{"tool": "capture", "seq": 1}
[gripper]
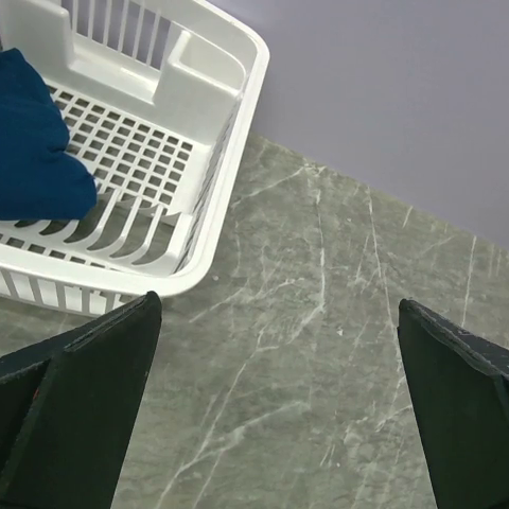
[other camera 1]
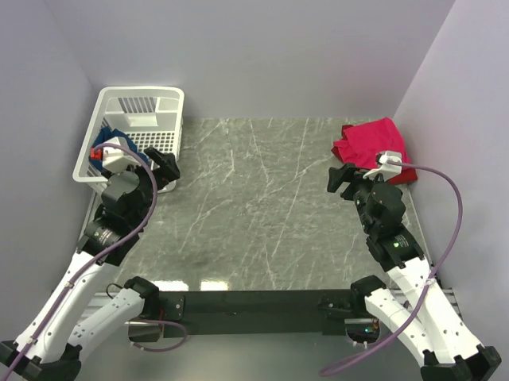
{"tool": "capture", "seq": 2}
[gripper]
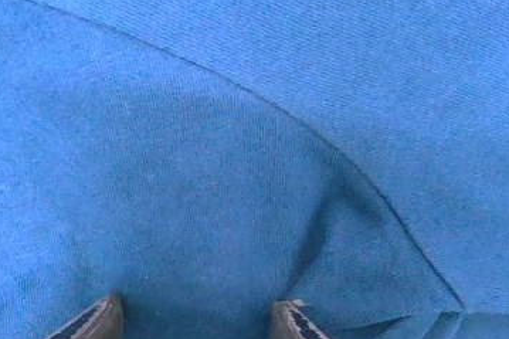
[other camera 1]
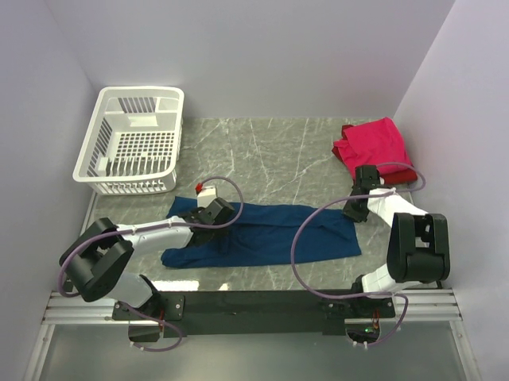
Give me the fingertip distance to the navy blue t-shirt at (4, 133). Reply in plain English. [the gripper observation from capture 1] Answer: Looks like 14.9 inches.
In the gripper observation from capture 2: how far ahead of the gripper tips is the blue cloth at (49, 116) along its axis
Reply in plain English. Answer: That'd be 1.1 inches.
